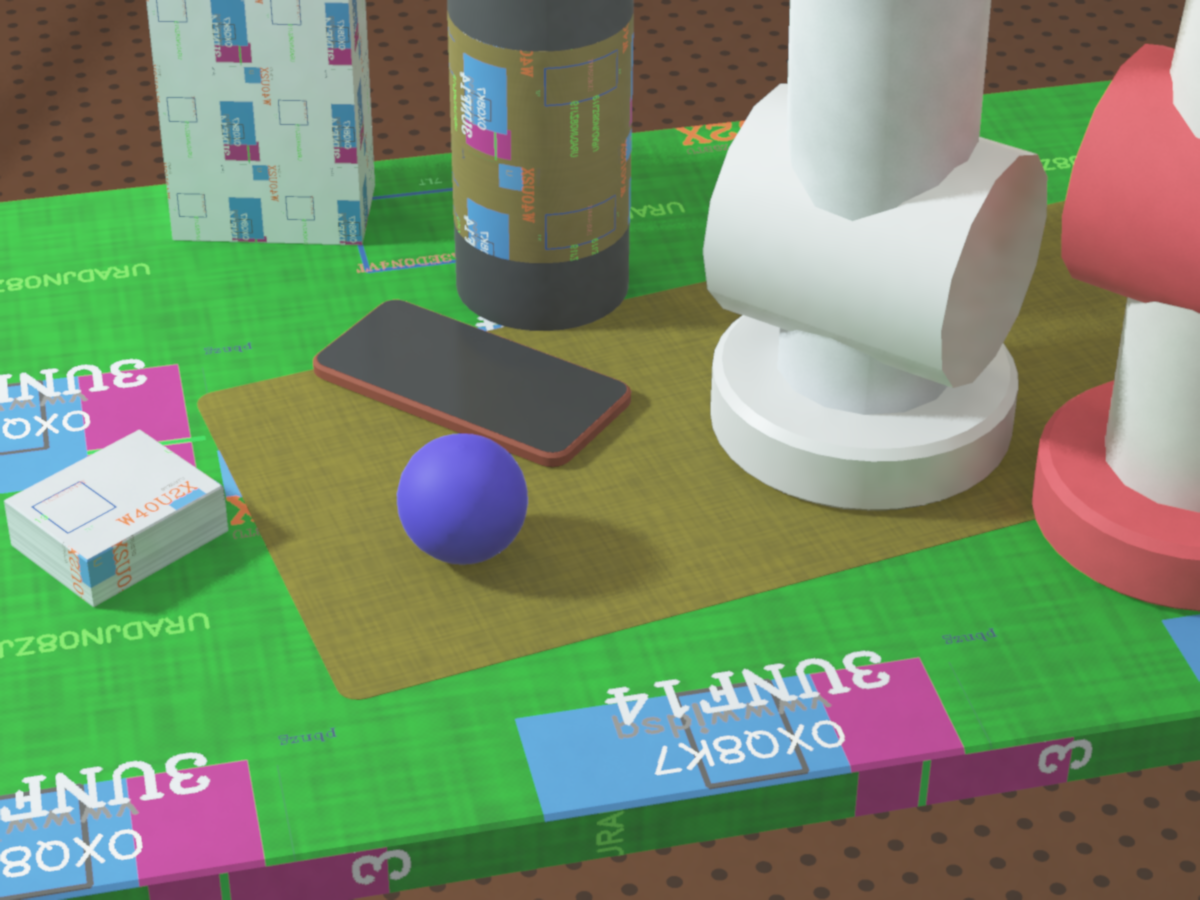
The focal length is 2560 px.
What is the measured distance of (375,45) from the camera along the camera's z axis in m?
3.491

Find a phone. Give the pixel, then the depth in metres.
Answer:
(473, 382), 1.217 metres

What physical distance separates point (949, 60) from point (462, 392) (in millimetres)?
296

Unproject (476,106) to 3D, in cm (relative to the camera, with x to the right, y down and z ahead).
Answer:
(-5.8, -16.2, 120.4)

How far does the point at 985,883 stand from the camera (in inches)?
88.73

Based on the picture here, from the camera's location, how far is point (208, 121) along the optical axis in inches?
50.68

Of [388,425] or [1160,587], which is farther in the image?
[388,425]

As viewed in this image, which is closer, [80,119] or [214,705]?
[214,705]

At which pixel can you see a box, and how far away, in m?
(116, 517), 1.103 m

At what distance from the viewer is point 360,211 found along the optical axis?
1.316 meters

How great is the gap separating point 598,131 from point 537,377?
12.0 cm

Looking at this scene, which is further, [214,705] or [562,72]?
[562,72]

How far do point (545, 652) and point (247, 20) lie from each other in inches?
14.80

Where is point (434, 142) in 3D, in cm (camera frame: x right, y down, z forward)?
(-21.3, -39.5, 328.2)

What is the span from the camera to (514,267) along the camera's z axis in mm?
1246

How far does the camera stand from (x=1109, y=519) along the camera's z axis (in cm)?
109.3

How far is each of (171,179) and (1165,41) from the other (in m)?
2.462

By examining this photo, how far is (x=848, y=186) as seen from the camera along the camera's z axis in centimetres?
108.3

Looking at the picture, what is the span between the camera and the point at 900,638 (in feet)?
3.557
